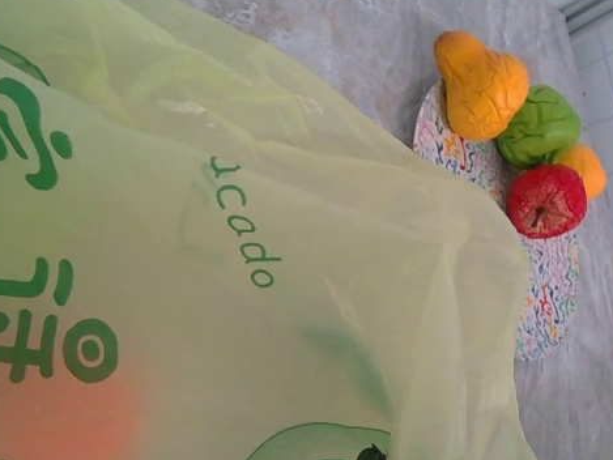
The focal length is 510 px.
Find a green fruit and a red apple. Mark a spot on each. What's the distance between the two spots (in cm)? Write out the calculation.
Green fruit: pixel (544, 128), depth ≈ 42.3 cm
Red apple: pixel (546, 197), depth ≈ 41.8 cm
Difference in the image plane ≈ 5.8 cm
Depth difference = 42.3 - 41.8 = 0.5 cm
Total distance = √(difference in the image plane² + depth difference²) = √(5.8² + 0.5²) = 5.8 cm
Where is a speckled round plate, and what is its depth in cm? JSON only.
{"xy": [475, 161], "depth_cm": 43.5}
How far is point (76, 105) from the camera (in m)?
0.202
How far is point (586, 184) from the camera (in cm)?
46.7
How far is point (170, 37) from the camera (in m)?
0.224
